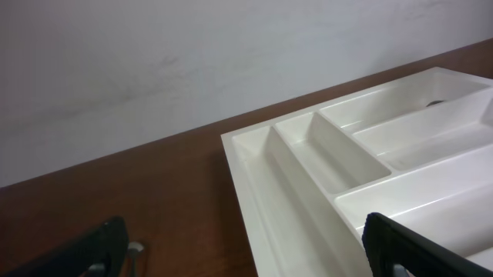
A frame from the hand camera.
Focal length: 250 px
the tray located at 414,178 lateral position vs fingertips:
right 18.5 cm
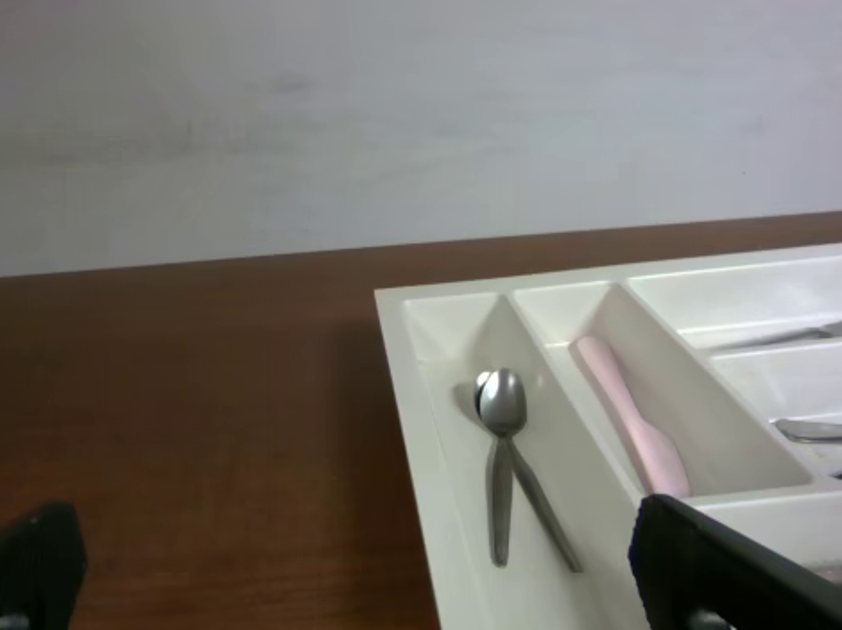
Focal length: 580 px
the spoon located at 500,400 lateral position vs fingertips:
right 8.6 cm
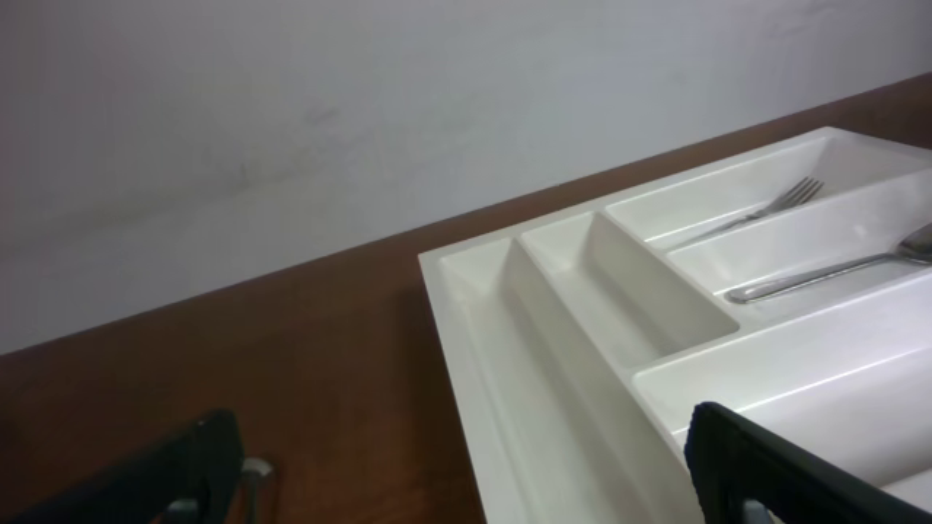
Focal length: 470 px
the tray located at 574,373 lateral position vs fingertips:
right 7.3 cm
